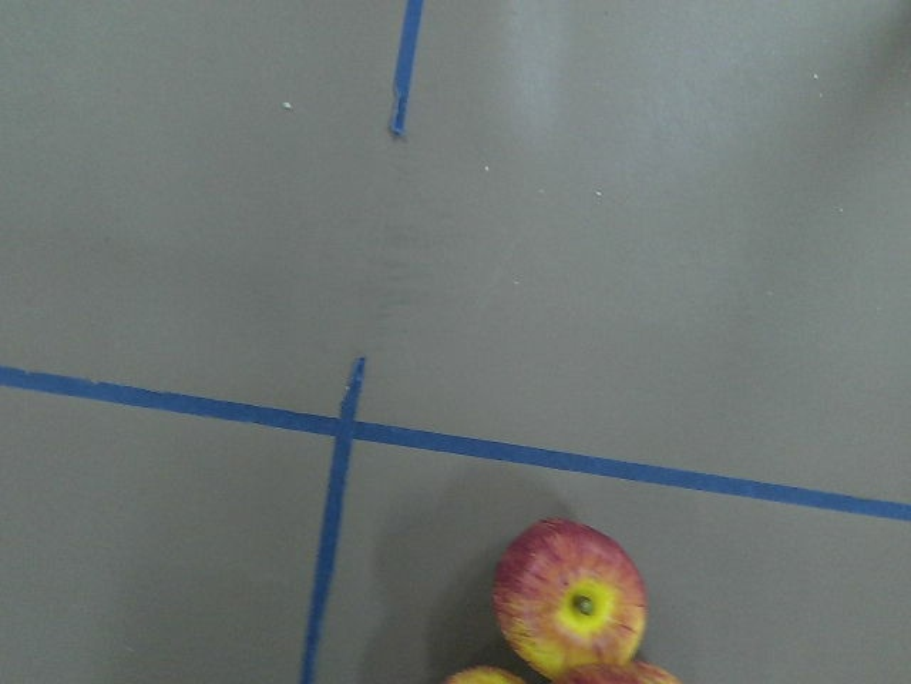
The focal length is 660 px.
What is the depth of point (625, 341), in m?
0.392
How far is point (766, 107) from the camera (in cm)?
42.6
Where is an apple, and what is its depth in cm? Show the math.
Position in the image: (571, 609)
Endpoints: (496, 609), (641, 579)
Size in the image = √((641 - 496)² + (609 - 579)²) = 148 px
Real size ≈ 7.1 cm
Distance = focal length · real size / size in the image = 660 · 7.1 / 148 = 31.7 cm
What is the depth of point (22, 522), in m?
0.344
